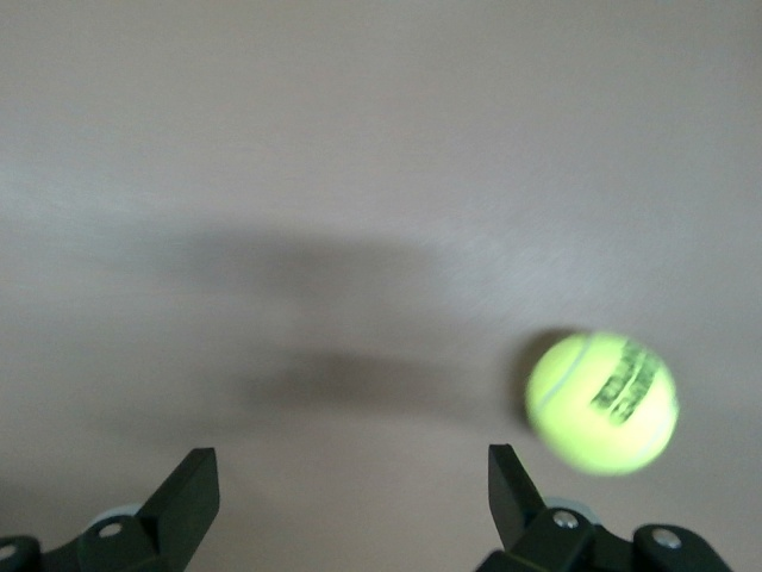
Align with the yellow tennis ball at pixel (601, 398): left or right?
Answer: I'm going with right.
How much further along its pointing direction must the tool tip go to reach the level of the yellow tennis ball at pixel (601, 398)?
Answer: 1.9 inches or so.
